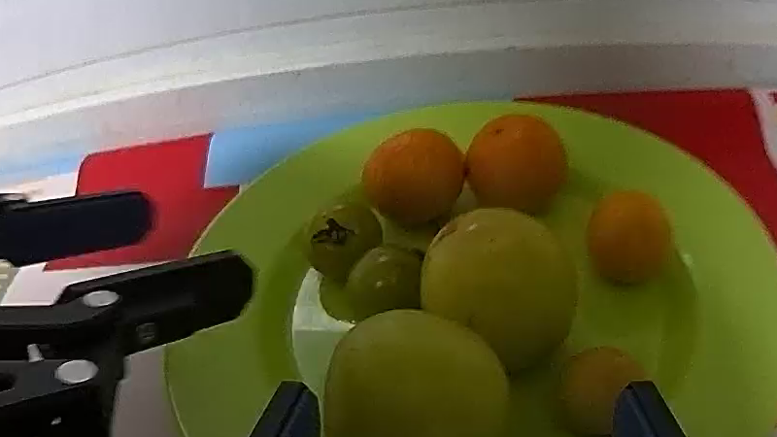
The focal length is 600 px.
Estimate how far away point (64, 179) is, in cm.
28.5
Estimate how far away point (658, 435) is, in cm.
9.5
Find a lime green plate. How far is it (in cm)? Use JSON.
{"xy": [713, 331], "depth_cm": 18.5}
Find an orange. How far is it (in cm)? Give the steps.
Pixel: (519, 169)
Edge pixels: (466, 152), (567, 171)
Size in the image = √((567 - 466)² + (171 - 152)²) = 103 px
Actual size ≈ 4.0 cm
Distance = focal length × actual size / size in the image = 600 × 4.0 / 103 = 23.3 cm
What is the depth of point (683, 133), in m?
0.275
